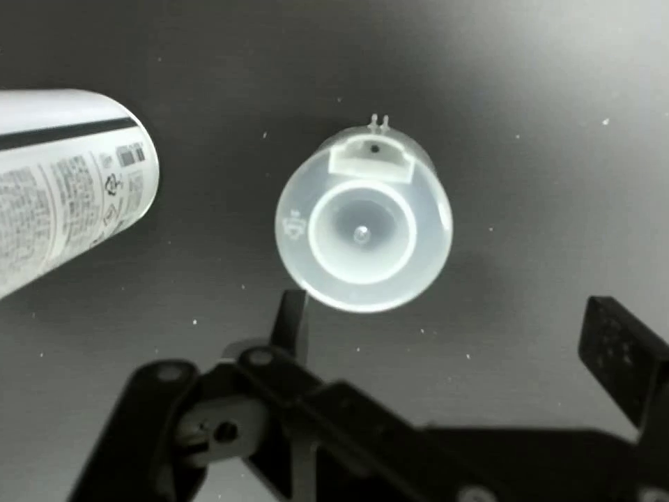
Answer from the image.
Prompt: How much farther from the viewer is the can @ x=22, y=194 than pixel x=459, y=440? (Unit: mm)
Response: approximately 49 mm

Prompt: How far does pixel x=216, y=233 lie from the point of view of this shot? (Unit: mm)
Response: approximately 229 mm

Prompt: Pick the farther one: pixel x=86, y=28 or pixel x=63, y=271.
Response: pixel x=63, y=271

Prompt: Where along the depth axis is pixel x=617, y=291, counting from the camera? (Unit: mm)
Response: approximately 221 mm

